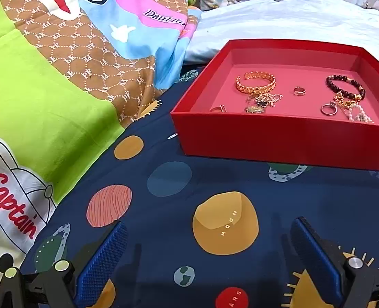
the point at column 204, row 93 to the red tray near column 303, row 143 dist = 130 mm
nearer to lens (the red tray near column 303, row 143 / the point at column 96, row 51) = the red tray near column 303, row 143
farther from camera (the point at column 204, row 93 vs the point at column 212, row 297) = the point at column 204, row 93
the point at column 241, row 5 camera depth = 760 mm
the point at column 68, row 70 depth (from camera) = 250 mm
range the point at column 96, row 51 to the point at column 155, row 186 = 260 mm
the point at column 266, row 46/the point at column 155, row 186 farther from lens = the point at column 266, row 46
